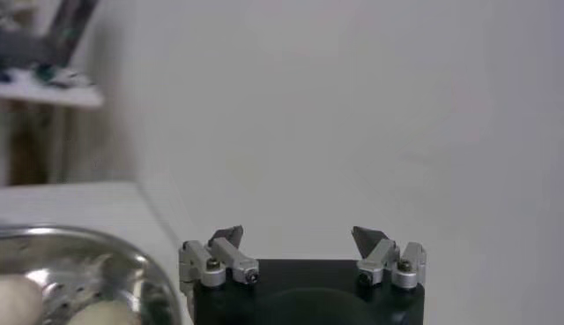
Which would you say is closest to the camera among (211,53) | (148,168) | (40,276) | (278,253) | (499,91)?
(499,91)

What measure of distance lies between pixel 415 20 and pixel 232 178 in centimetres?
40.5

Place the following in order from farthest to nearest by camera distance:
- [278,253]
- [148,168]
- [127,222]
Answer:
[148,168]
[127,222]
[278,253]

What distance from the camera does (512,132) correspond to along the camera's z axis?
0.279 m

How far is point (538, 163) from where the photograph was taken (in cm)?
26.8

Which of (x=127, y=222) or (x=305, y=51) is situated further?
(x=127, y=222)

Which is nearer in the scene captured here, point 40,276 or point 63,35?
point 40,276

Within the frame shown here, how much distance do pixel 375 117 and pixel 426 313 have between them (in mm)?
245

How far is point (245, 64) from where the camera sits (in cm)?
54.4

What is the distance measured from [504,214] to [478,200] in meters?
0.025

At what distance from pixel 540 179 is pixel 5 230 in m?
0.570

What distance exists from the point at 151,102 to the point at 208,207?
15.38 inches

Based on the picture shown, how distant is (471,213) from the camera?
1.002 feet

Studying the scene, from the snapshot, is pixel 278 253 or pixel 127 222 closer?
pixel 278 253

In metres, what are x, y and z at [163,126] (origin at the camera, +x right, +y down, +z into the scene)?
(-0.327, -0.099, 0.773)

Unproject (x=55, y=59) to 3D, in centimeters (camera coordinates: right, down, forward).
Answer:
(-69.9, -31.7, 87.2)

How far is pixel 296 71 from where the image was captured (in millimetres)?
461

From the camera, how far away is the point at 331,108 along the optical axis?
419 millimetres

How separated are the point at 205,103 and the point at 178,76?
147mm

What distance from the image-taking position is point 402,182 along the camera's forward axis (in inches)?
13.93

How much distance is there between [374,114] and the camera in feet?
1.231

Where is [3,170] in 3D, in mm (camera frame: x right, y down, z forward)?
(-1110, 28, 1132)

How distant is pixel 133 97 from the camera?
0.906 metres
